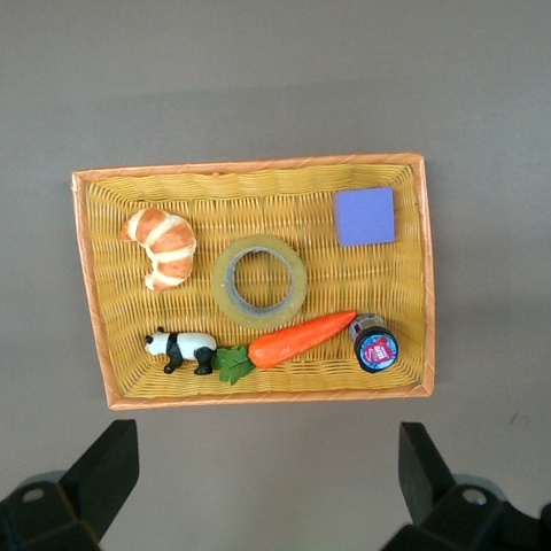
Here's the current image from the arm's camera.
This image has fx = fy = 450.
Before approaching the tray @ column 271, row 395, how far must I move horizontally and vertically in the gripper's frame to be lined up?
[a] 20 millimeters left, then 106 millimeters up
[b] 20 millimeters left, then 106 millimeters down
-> [b]
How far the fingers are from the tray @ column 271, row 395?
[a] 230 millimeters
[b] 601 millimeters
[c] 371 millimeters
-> [c]
